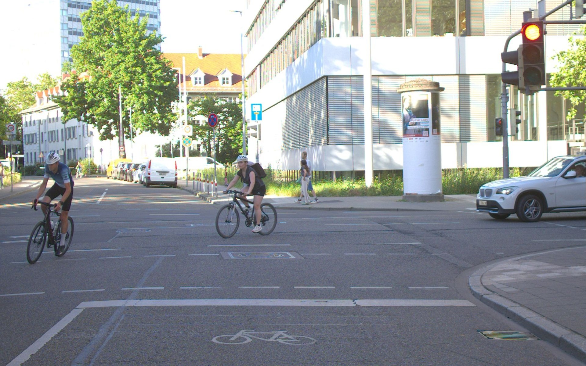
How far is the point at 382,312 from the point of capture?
10956 millimetres

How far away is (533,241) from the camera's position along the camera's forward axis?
19.3m

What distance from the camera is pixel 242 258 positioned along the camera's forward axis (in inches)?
638

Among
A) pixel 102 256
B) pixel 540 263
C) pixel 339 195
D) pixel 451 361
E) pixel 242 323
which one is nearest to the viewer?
pixel 451 361

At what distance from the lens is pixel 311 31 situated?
55178mm

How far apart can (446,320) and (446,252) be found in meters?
6.91

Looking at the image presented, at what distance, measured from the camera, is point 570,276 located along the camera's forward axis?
13.5m

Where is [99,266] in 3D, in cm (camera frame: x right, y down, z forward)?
(-286, 129, 1560)

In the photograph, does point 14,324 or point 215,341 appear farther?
point 14,324

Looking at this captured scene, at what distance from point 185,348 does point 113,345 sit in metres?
0.64

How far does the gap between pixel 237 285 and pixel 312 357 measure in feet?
15.2

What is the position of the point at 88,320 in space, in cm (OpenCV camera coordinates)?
(-197, 137, 1020)

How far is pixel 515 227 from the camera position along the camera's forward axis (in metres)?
22.7

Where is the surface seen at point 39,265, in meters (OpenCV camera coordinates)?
(-3.90, 1.32, 16.18)

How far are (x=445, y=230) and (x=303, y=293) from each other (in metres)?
10.5

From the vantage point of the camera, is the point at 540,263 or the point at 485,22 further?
the point at 485,22

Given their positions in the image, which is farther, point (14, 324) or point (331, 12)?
point (331, 12)

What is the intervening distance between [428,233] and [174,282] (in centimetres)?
923

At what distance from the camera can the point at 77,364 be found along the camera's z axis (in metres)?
8.04

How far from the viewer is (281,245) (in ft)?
61.1

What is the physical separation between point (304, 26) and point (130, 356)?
5176 cm

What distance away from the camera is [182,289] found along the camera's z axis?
498 inches

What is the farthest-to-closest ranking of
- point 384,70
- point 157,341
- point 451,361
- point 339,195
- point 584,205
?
point 384,70, point 339,195, point 584,205, point 157,341, point 451,361
